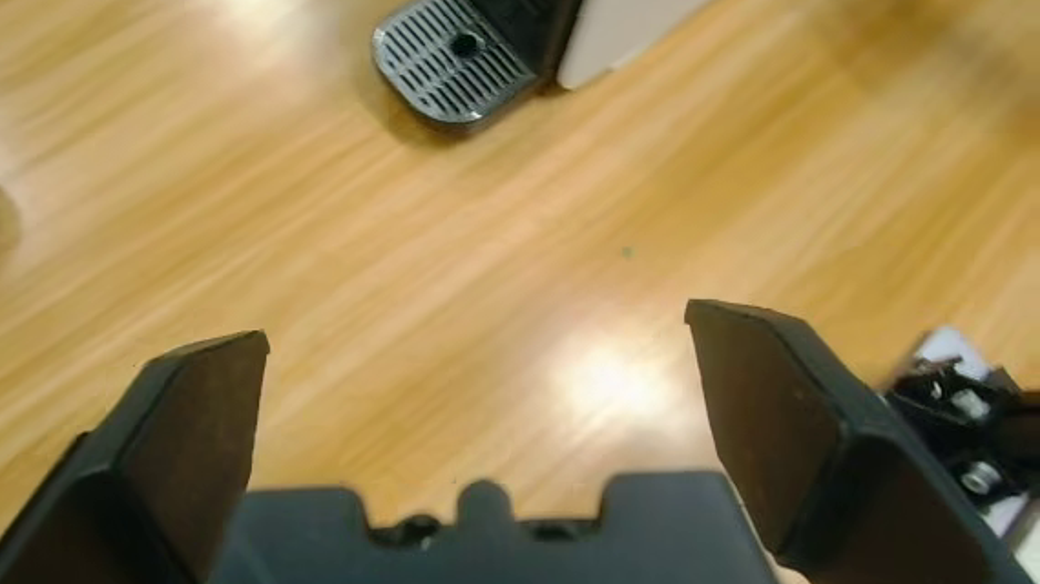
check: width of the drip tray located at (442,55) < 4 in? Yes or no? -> yes
